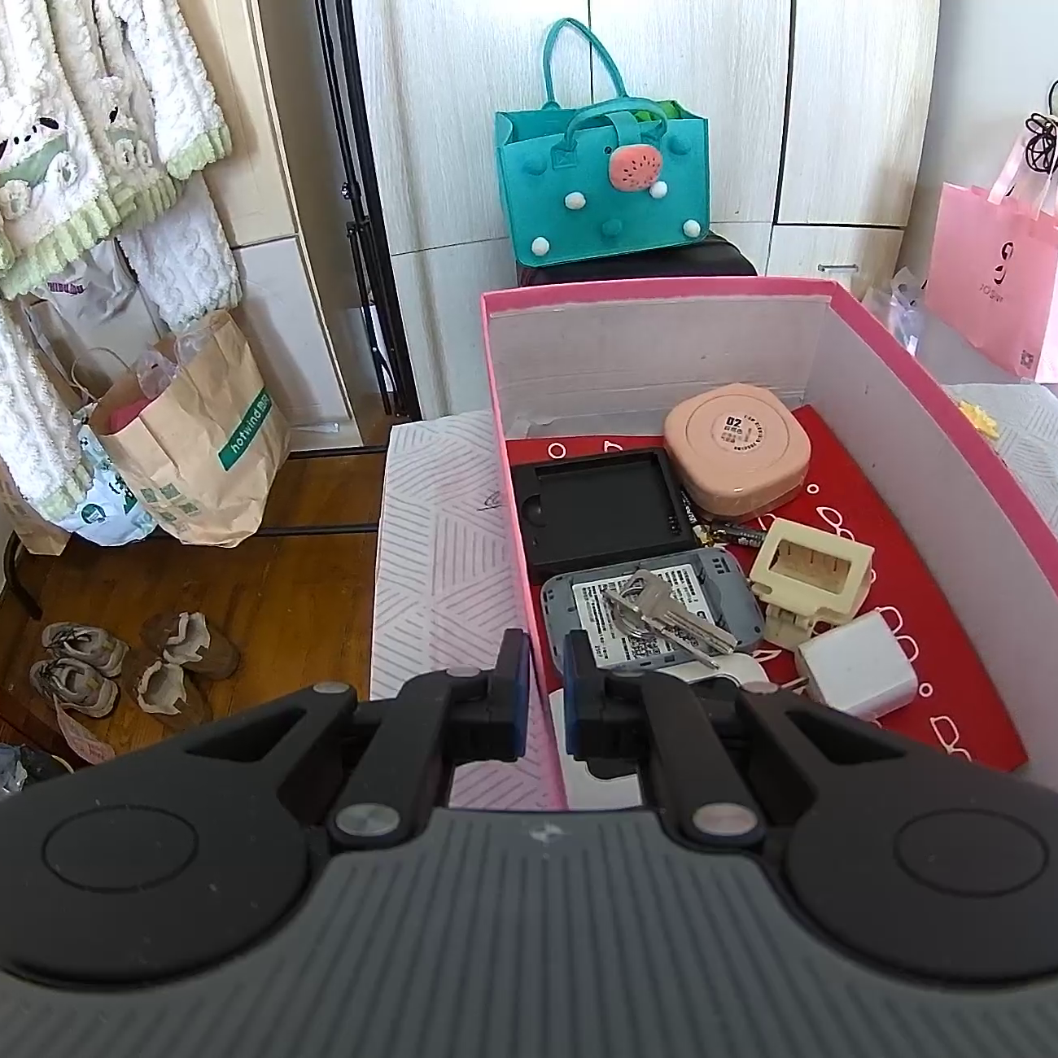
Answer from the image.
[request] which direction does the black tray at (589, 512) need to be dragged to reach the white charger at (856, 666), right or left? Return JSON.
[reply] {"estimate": "right"}
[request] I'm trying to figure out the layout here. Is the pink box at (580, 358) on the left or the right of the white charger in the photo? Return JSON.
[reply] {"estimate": "left"}
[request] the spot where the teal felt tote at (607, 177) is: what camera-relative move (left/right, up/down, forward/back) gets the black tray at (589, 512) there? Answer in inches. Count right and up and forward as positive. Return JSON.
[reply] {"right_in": 2.5, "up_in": 17.3, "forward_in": 16.6}
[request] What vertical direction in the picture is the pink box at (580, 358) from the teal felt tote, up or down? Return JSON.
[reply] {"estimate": "down"}
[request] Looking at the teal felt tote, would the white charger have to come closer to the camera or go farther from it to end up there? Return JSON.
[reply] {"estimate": "farther"}
